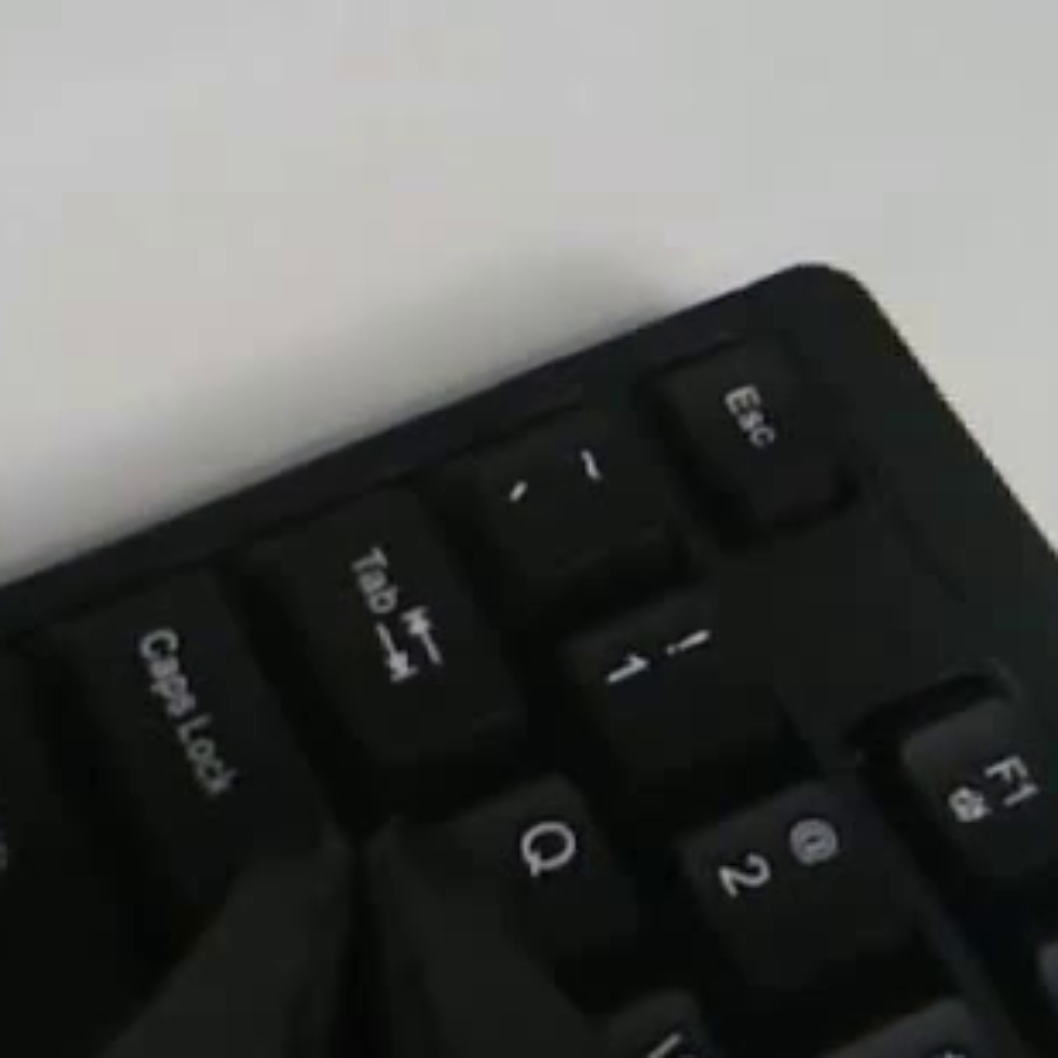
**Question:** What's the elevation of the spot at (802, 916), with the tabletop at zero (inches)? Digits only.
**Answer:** 0.7

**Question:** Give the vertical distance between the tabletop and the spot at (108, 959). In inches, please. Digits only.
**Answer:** 0.7

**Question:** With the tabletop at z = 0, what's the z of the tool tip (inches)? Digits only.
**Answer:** 1.0

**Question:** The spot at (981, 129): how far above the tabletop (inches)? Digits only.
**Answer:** 0.0

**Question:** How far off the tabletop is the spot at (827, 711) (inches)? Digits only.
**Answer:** 0.6

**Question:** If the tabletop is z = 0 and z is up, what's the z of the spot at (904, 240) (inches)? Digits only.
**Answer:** 0.0

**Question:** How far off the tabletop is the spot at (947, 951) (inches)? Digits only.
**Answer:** 0.6

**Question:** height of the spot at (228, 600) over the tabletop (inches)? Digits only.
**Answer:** 0.6

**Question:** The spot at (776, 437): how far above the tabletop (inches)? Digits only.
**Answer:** 0.6

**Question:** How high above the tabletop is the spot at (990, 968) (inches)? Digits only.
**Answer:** 0.6

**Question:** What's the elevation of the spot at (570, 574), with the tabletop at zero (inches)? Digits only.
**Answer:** 0.6

